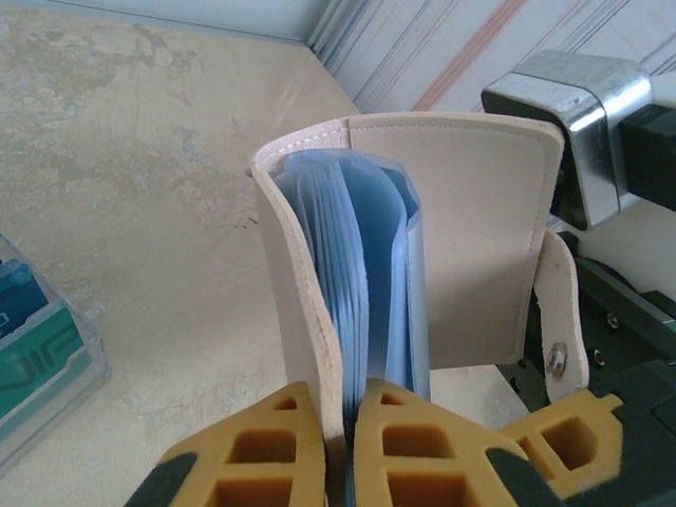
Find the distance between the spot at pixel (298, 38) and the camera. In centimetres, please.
The camera is 86.2 centimetres from the spot at pixel (298, 38).
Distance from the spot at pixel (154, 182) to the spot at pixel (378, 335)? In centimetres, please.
Roughly 38.4 centimetres in a straight line.
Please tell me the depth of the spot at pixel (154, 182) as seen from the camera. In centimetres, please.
Maybe 41.2 centimetres.
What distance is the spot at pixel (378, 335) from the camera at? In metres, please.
I'd say 0.091 metres.
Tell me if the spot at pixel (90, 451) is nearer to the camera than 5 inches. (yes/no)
no
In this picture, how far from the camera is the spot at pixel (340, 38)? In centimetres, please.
Maybe 82.1 centimetres.
